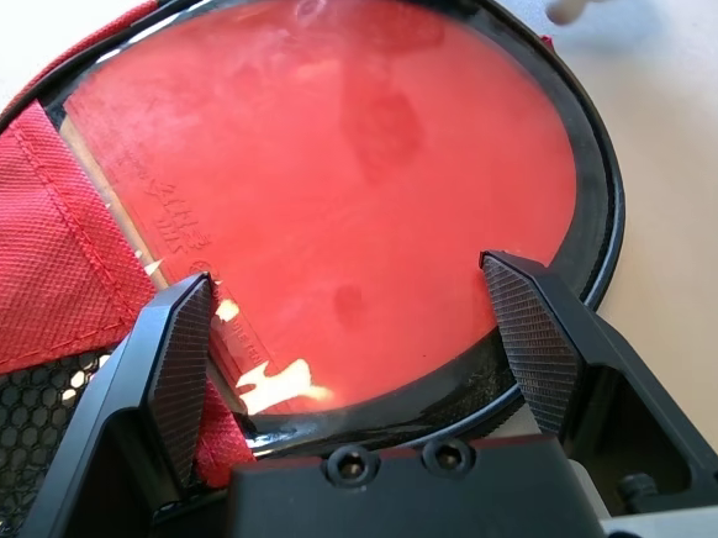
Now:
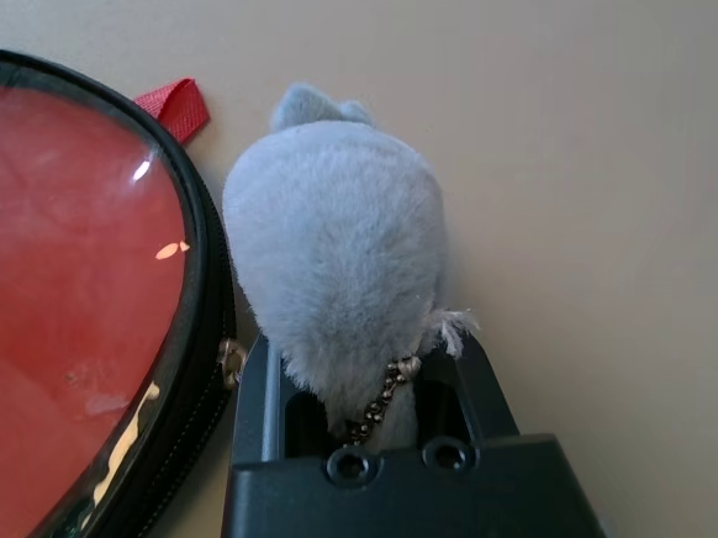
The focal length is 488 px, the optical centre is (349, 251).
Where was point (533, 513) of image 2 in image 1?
on the gripper
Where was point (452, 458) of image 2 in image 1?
on the gripper
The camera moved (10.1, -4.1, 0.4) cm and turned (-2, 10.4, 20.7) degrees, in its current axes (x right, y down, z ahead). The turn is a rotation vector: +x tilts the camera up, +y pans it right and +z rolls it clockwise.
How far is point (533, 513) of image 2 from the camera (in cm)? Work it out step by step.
Same point in image 1: it moves with the camera, so can't triangulate
Estimated depth ≈ 6.0 cm
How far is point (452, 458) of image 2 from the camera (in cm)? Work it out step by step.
Same point in image 1: it moves with the camera, so can't triangulate
Estimated depth ≈ 6.8 cm
